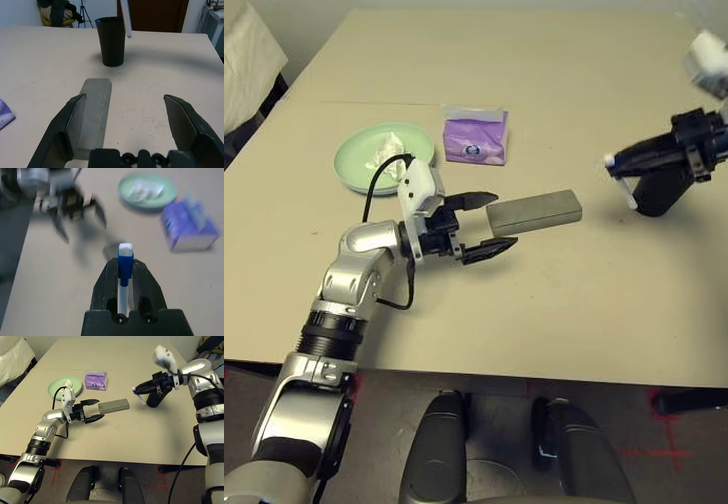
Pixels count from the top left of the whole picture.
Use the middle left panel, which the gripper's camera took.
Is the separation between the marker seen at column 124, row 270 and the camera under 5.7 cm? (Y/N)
N
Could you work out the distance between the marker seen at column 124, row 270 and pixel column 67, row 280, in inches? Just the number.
8.6
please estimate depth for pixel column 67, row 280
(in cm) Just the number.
30.4
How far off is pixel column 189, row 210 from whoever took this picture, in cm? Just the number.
32.9
